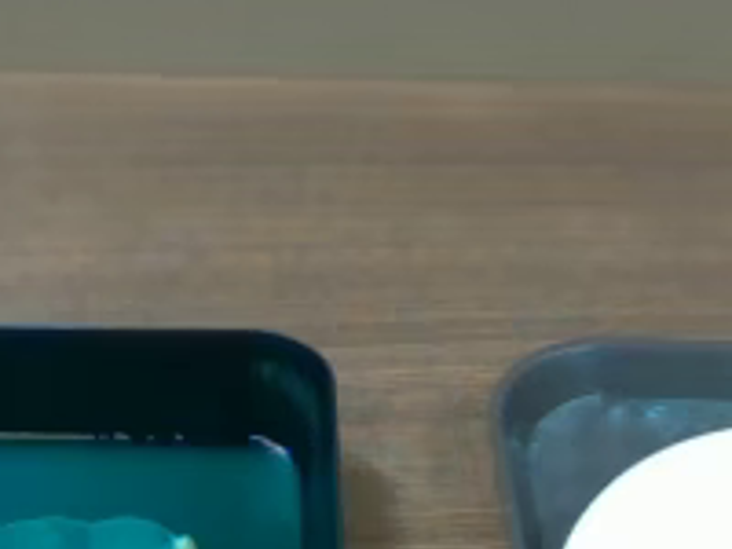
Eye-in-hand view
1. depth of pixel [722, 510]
33.9 cm.
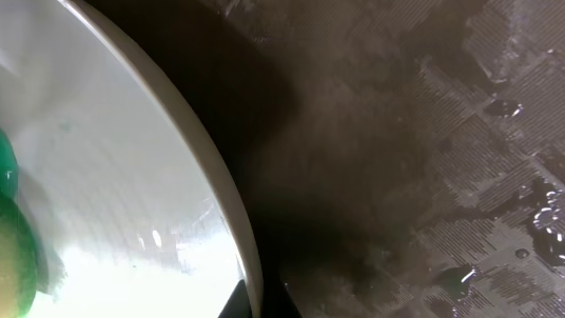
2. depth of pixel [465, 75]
6.3 cm.
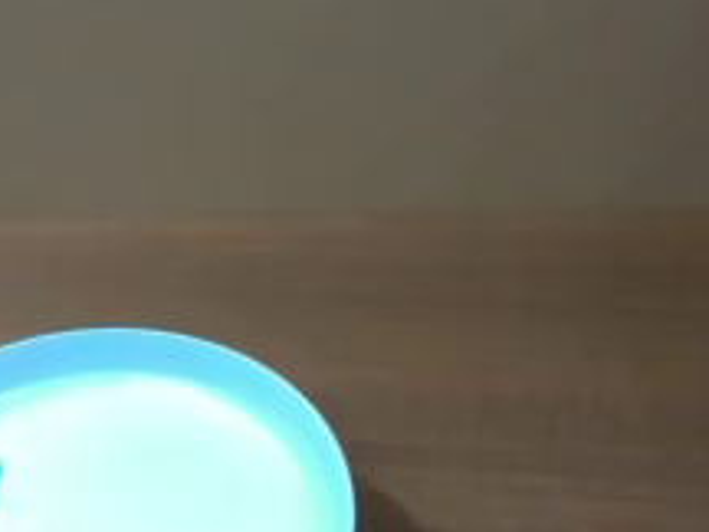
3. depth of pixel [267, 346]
49.9 cm.
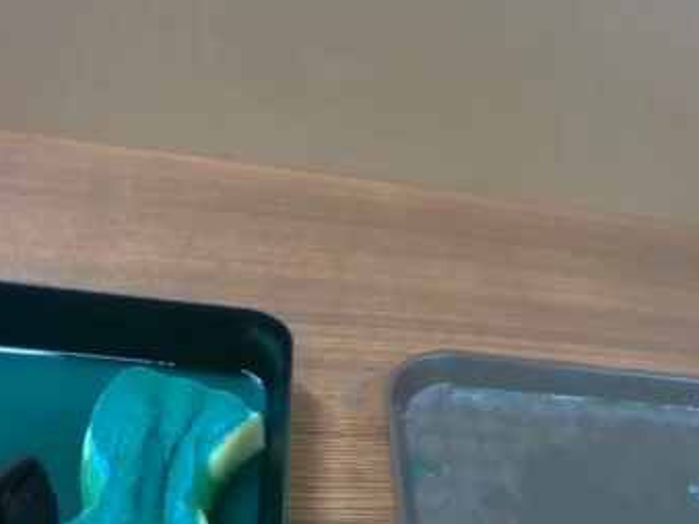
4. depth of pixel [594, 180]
63.0 cm.
